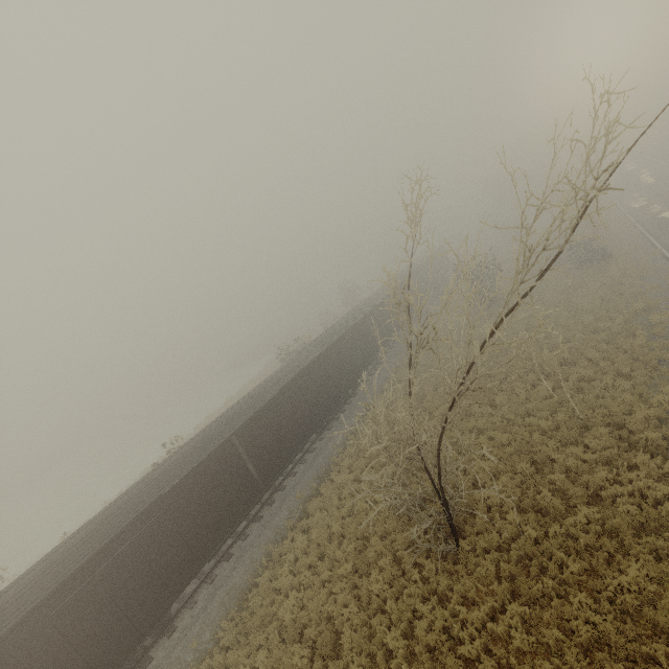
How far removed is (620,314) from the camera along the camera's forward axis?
2075 cm

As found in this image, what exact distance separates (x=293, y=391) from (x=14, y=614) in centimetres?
1324

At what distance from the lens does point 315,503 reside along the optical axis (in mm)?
16547

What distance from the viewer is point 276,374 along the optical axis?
21516 millimetres

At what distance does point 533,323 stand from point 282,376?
59.6ft

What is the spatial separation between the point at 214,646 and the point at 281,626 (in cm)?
271

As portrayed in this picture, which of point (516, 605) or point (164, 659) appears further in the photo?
point (164, 659)

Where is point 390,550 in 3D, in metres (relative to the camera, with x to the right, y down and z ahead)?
(2.09, 8.07, 12.51)

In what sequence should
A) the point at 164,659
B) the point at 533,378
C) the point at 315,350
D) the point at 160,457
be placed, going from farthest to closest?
the point at 160,457 → the point at 315,350 → the point at 533,378 → the point at 164,659

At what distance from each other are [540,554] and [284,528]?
10.8 meters

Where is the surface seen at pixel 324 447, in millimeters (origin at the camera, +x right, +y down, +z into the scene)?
(-621, 7094, 20922)

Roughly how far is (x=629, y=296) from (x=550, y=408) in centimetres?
1256

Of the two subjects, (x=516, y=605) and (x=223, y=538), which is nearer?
(x=516, y=605)

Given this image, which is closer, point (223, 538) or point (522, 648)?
point (522, 648)

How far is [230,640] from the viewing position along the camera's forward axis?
1181 centimetres

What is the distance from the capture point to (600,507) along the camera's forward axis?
35.1ft

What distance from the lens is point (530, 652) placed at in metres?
8.37

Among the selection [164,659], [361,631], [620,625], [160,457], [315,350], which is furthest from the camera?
[160,457]

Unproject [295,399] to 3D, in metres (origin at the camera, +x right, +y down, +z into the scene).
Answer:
(-2.34, 3.91, 20.00)
